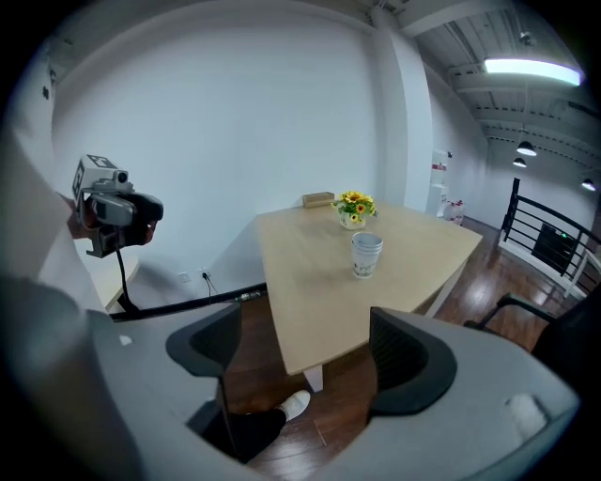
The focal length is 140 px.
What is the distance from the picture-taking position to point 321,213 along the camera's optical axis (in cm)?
87.1

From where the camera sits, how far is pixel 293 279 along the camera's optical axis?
1.269ft

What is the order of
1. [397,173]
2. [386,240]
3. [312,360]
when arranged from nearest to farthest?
[312,360] → [386,240] → [397,173]

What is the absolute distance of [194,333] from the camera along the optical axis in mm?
43

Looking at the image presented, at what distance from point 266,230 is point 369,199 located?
520 millimetres

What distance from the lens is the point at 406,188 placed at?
1.096m

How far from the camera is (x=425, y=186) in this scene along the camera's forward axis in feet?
3.848

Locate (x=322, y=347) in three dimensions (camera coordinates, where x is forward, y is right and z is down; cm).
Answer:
(22.0, 3.8, 19.6)

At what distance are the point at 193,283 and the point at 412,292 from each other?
4.975 ft

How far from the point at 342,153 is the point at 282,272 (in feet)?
3.579

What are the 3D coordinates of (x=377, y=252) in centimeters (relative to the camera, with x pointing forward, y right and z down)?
(31.4, 18.0, 3.1)

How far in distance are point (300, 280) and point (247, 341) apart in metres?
0.908

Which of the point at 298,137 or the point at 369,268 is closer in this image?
the point at 369,268

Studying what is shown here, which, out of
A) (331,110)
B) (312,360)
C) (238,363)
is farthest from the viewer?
(331,110)

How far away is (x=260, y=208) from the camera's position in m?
1.030

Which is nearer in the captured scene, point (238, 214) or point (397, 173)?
point (238, 214)

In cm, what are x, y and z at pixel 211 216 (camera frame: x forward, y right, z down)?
(93.7, -66.2, -16.7)

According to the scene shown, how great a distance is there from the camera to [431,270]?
33.6 cm

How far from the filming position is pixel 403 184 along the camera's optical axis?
3.619 feet

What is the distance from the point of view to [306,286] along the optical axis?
360 mm

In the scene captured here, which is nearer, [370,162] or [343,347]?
[343,347]

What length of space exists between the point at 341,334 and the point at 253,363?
907 millimetres

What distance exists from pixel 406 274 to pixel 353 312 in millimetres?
204
